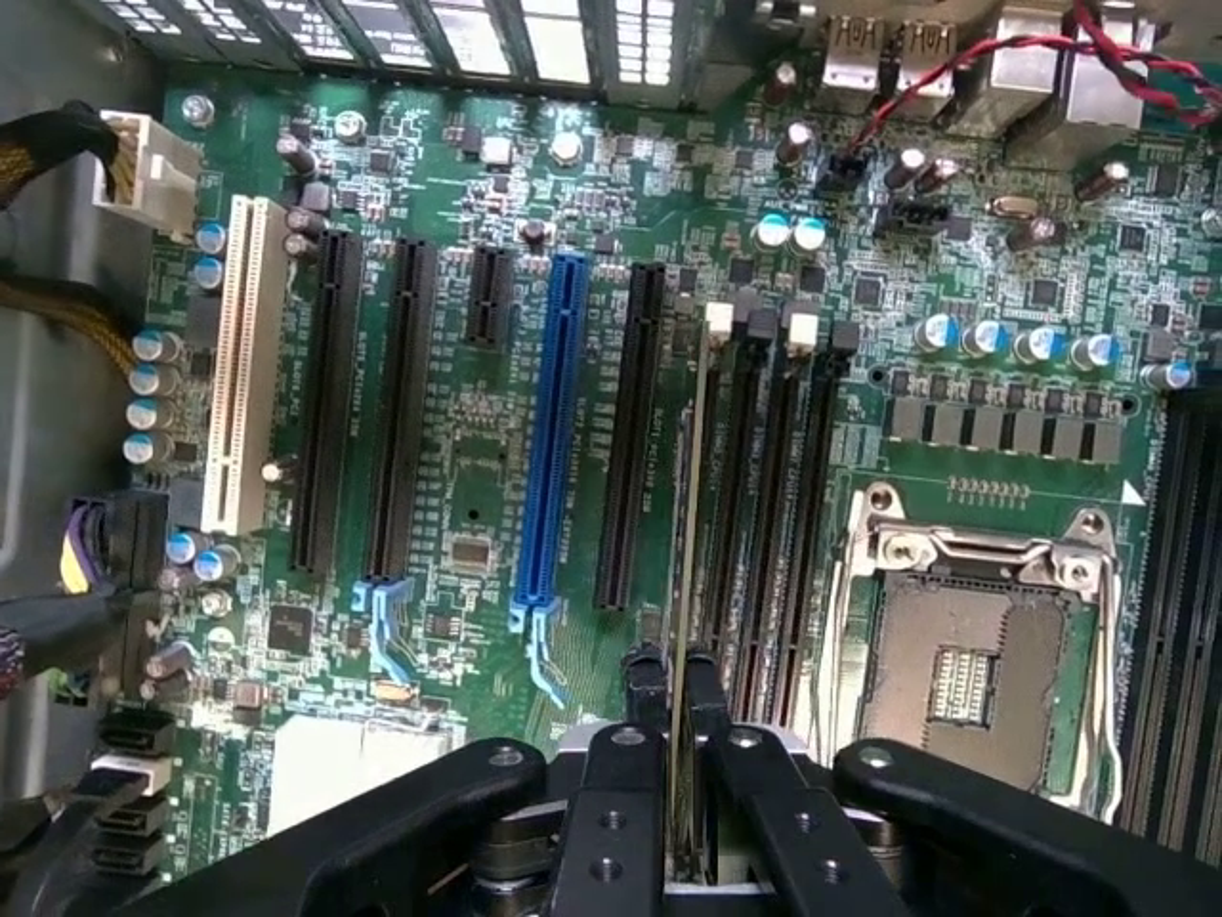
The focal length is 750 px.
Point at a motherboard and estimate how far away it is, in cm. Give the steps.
Position in the image: (604, 383)
Edges: (137, 471), (1151, 502)
Apparent size = √((1151 − 137)² + (502 − 471)²) = 1014 px
True size ≈ 27.2 cm
Depth = focal length × true size ÷ apparent size = 750 × 27.2 ÷ 1014 = 20.1 cm
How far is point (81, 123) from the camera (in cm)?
15.1
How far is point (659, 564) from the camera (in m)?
0.201
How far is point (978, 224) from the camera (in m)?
0.195
